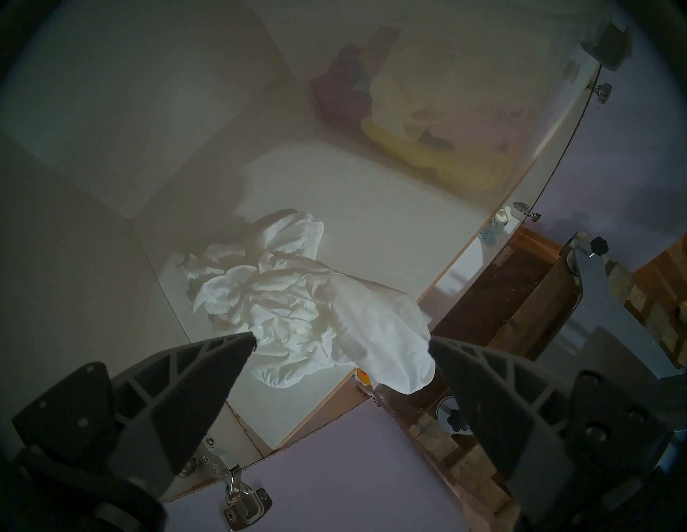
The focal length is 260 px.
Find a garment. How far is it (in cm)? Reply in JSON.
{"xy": [342, 340], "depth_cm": 24.0}
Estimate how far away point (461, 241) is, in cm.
29.6
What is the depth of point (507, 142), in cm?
22.3
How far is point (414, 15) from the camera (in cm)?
16.1
